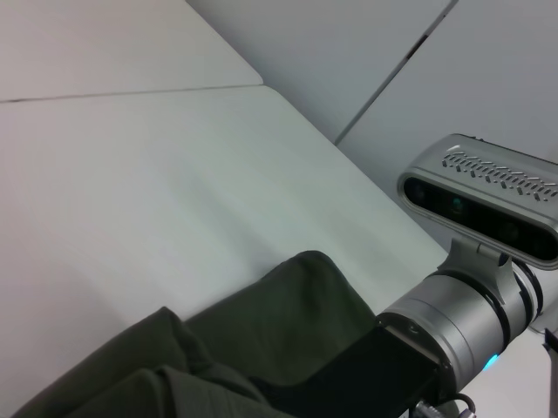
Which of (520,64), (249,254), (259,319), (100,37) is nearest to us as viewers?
(259,319)

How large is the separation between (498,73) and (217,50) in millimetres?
424

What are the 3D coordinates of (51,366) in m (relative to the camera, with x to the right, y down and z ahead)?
(-0.130, 0.091, 0.315)

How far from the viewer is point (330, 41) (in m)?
0.86

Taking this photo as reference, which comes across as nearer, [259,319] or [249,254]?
[259,319]

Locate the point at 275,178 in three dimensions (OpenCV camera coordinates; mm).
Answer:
(2, -42, 655)

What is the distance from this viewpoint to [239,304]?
44.6cm

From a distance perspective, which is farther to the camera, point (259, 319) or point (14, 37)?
point (14, 37)

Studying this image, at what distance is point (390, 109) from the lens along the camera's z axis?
2.777 ft

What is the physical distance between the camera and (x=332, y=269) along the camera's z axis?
1.670 ft

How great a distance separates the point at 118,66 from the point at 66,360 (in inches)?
15.72

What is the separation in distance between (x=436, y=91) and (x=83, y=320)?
64.2cm

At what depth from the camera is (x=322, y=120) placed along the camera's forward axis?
2.958ft

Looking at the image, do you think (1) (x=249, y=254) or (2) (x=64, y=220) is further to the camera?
(1) (x=249, y=254)

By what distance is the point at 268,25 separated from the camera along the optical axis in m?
0.90

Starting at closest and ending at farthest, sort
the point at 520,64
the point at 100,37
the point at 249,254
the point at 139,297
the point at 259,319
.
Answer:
1. the point at 139,297
2. the point at 259,319
3. the point at 249,254
4. the point at 100,37
5. the point at 520,64

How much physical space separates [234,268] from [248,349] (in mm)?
85

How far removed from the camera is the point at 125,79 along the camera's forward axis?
0.61 metres

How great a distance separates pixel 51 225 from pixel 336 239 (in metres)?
0.34

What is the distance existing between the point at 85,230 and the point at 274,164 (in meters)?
0.32

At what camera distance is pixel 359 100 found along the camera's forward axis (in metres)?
0.86

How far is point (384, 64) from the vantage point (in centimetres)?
83.2

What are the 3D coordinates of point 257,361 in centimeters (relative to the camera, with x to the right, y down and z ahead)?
(-1.2, 11.7, 41.4)
